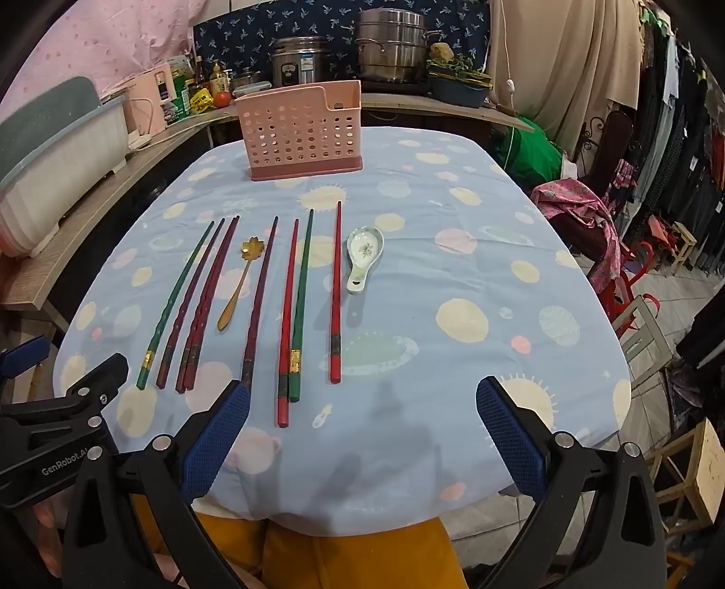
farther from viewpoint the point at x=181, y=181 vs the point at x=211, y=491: The point at x=181, y=181.
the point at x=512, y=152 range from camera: 88.5 cm.
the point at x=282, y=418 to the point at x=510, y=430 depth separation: 9.7 cm.
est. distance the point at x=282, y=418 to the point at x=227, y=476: 6.2 cm.
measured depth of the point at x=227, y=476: 15.1 cm.
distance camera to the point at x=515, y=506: 61.1 cm.
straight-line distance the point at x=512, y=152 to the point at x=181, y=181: 111.8 cm.
